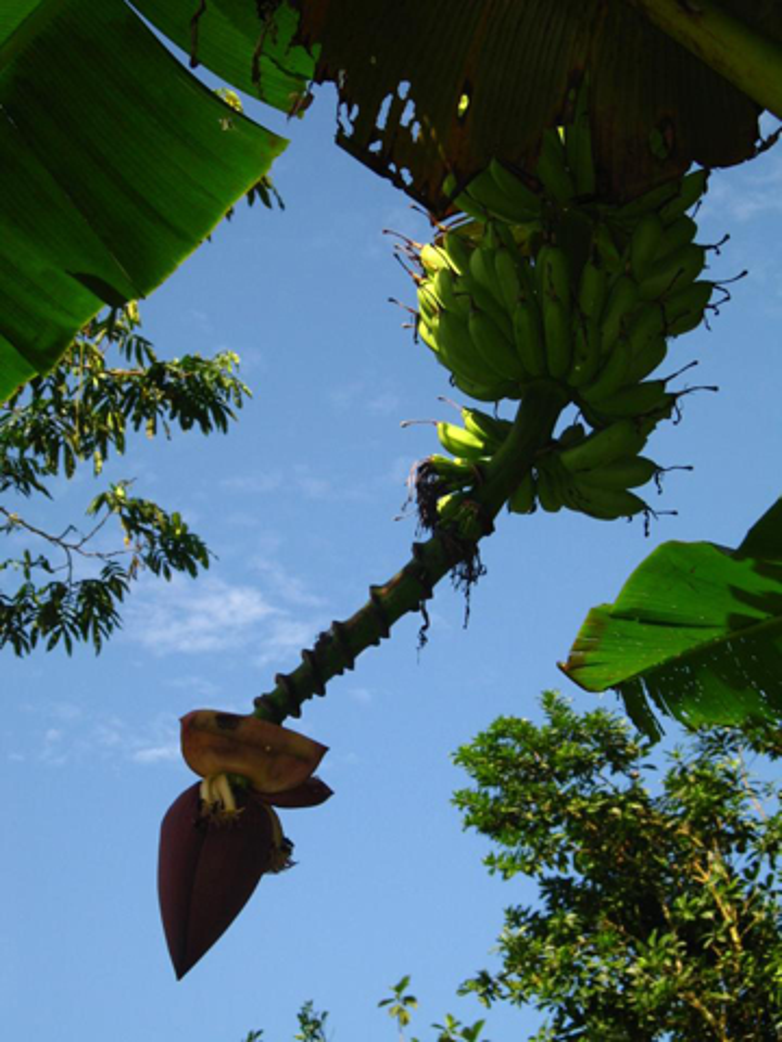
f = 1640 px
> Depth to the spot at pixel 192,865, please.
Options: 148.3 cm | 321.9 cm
148.3 cm
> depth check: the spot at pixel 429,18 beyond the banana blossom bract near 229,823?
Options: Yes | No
Yes
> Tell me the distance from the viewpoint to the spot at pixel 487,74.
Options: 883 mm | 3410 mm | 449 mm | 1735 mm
1735 mm
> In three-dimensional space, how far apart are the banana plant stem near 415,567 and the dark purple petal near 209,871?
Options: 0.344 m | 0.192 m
0.344 m
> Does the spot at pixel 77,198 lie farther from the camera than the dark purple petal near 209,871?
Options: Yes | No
Yes
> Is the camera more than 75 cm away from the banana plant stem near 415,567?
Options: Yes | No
Yes
